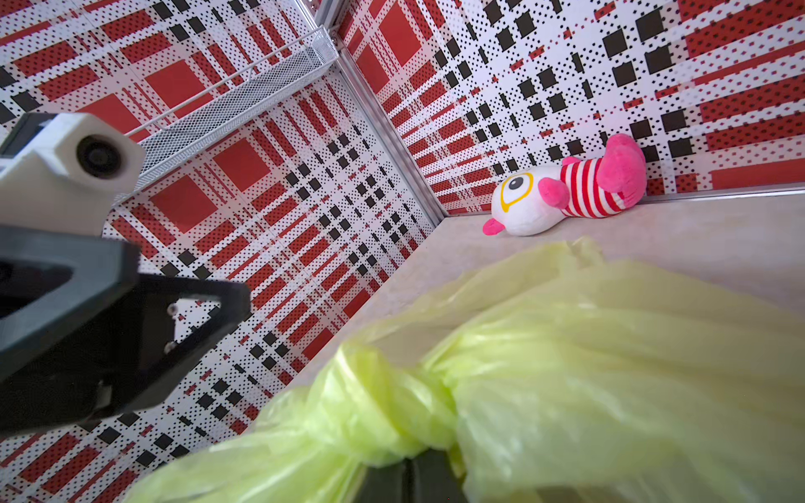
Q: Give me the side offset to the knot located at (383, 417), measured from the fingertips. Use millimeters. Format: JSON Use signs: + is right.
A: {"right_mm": -6}
